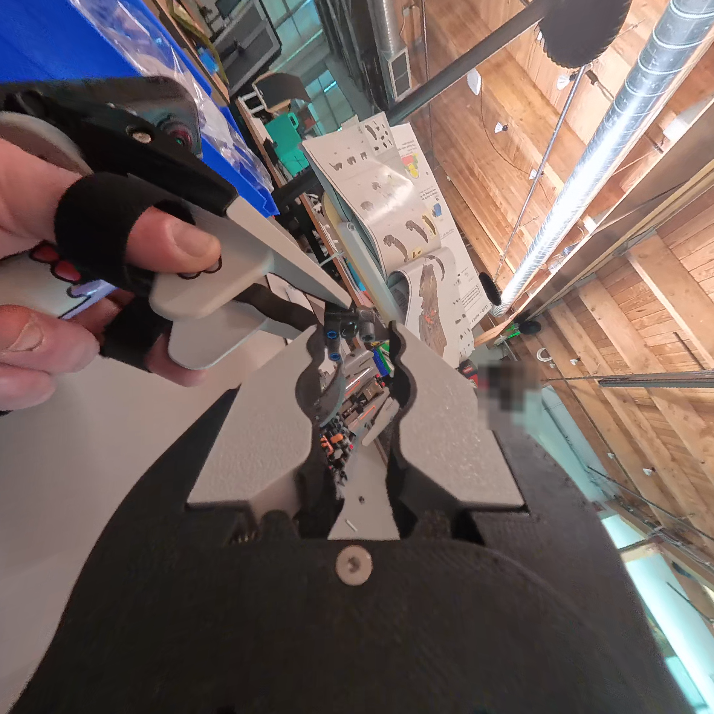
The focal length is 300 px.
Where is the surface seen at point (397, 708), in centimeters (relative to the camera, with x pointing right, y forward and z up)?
(0.5, 3.7, -4.2)

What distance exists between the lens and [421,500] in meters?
0.071

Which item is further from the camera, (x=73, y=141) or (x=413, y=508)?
(x=73, y=141)

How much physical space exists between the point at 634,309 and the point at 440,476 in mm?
5145

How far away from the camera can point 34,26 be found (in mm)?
193

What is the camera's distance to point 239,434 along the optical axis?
7.7cm

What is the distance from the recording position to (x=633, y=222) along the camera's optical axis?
2.364m

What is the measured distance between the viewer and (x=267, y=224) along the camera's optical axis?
5.13 inches

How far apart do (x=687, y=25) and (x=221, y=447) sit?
240.9 centimetres

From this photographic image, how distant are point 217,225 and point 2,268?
7.4 cm

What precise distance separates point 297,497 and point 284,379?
37 millimetres

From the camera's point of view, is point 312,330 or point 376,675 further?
point 312,330

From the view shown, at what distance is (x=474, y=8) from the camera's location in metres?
3.633

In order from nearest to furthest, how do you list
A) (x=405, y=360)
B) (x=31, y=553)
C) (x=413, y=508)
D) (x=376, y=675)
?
(x=376, y=675)
(x=413, y=508)
(x=405, y=360)
(x=31, y=553)

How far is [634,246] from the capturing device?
301.3 centimetres

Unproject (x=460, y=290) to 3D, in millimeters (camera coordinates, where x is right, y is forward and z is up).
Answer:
(226, 664, 147)

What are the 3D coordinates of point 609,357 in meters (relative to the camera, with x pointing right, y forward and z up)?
(4.073, 4.901, 0.001)

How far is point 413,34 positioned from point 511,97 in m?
2.904

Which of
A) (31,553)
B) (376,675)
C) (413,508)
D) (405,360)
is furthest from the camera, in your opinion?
(31,553)

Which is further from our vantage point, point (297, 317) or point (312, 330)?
point (297, 317)

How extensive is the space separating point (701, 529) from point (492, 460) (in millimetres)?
7353

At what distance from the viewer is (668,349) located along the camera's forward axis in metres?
3.621

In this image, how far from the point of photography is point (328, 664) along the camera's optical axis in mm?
40
